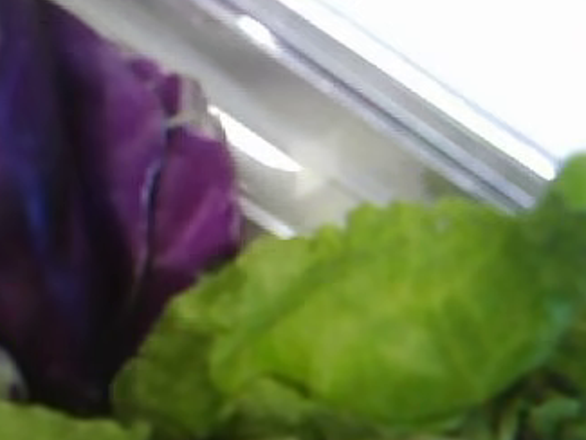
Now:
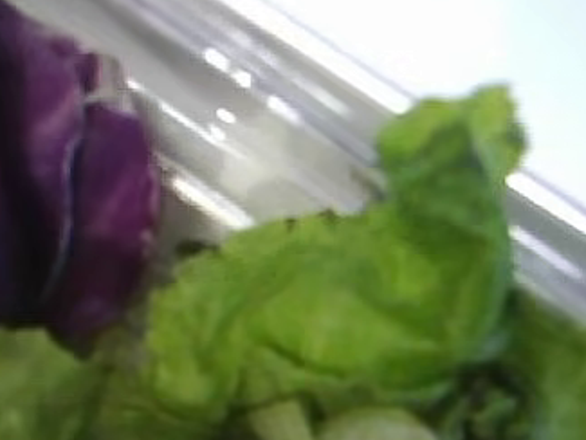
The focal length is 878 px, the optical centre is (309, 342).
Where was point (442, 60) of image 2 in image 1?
[528, 83]
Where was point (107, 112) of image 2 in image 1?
[188, 136]
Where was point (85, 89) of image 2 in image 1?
[167, 112]
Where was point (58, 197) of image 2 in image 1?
[136, 227]
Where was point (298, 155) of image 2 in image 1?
[375, 181]
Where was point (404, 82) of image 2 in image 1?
[488, 105]
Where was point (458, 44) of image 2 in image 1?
[546, 66]
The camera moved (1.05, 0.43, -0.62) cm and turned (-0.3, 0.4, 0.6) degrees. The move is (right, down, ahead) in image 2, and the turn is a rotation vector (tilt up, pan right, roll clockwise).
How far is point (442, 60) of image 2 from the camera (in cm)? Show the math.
Same point in image 1: (528, 83)
Lens distortion: small
With the camera's turn undone = (528, 83) rotated by (0.3, -0.4, -0.6) degrees = (519, 76)
Shift in x = 519 - 442 = 77 px
Pixels from centre = 519 - 309 = 210 px
Depth = (focal length * move right - pixels from centre * move ahead) / shift = (878 * 1.05 - 210 * (-0.62)) / 77 = (921.9 - (-130.2)) / 77 = 1052.1 / 77 = 13.7 cm
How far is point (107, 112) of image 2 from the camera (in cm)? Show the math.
Same point in image 1: (188, 136)
Lens distortion: small
With the camera's turn undone = (188, 136) rotated by (0.3, -0.4, -0.6) degrees = (179, 132)
Shift in x = 179 - 107 = 72 px
Pixels from centre = 179 - 309 = -130 px
Depth = (focal length * move right - pixels from centre * move ahead) / shift = (878 * 1.05 - (-130) * (-0.62)) / 72 = (921.9 - 80.6) / 72 = 841.3 / 72 = 11.7 cm
